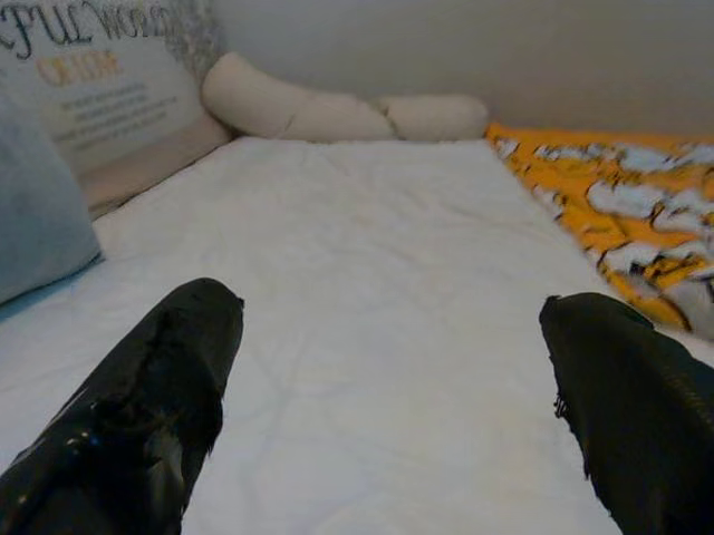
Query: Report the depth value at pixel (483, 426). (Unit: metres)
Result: It's roughly 0.356 m from the lens.
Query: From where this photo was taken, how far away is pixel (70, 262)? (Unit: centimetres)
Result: Looks like 54.2 cm.
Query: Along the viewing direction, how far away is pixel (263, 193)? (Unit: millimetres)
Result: 799 mm.
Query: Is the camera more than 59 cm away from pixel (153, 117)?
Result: yep
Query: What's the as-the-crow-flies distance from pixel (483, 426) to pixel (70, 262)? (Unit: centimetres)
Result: Looks like 49.7 cm.
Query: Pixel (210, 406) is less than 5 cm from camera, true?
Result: nope
